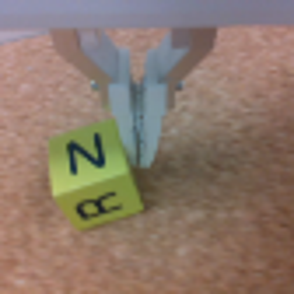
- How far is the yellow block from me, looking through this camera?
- That's 6 inches.
